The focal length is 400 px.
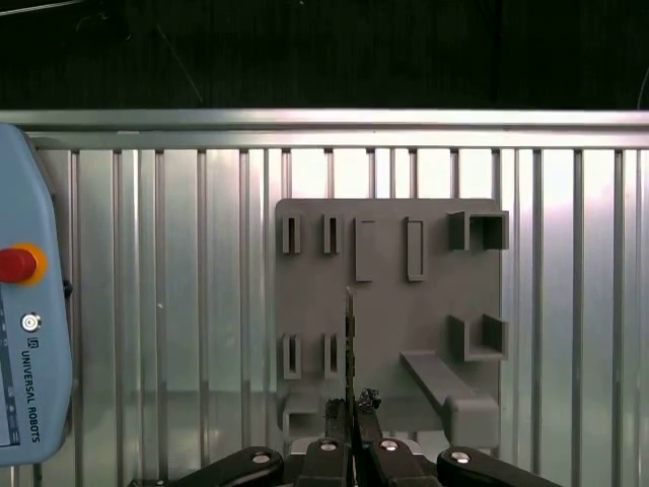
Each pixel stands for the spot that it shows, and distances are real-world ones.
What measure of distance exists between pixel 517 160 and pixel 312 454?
35.7cm

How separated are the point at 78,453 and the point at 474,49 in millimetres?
1312

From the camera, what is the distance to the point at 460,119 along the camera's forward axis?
0.376 m

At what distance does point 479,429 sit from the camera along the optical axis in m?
0.235

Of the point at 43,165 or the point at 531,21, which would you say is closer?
the point at 43,165

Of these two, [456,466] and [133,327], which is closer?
[456,466]

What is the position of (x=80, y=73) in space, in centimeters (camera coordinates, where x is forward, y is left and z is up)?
(116.1, 71.4, 51.0)

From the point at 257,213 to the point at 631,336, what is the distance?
0.376 m

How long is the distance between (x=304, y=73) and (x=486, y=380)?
1042 millimetres

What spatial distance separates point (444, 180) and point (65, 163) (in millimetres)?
355

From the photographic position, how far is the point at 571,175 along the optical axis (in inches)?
14.94

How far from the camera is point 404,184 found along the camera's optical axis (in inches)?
14.84

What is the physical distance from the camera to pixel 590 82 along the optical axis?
3.878 feet

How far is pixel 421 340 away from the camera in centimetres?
37.3

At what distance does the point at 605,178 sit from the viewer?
1.246ft

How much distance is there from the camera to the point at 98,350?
375 mm

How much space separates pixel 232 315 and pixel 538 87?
3.963ft

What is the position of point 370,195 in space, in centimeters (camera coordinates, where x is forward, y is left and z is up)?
(37.6, -4.3, 4.9)

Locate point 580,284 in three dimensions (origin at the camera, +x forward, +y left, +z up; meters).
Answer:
(0.380, -0.245, -0.035)

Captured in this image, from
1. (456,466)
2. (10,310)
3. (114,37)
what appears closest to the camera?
(456,466)

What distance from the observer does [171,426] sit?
0.378 metres

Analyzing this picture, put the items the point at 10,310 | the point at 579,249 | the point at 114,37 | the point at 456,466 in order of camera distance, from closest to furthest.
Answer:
the point at 456,466 → the point at 10,310 → the point at 579,249 → the point at 114,37
